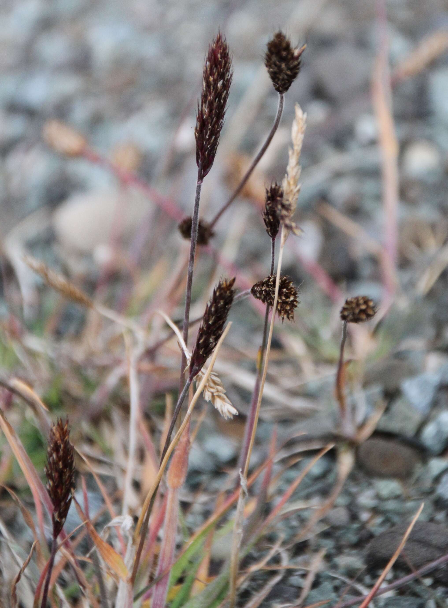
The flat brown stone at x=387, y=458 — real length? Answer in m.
0.014 metres.
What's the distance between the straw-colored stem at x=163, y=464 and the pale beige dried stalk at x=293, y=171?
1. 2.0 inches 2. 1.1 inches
1
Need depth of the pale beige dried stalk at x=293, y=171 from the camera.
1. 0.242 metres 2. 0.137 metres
2
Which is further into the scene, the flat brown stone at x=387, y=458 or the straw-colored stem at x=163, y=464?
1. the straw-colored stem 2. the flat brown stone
2
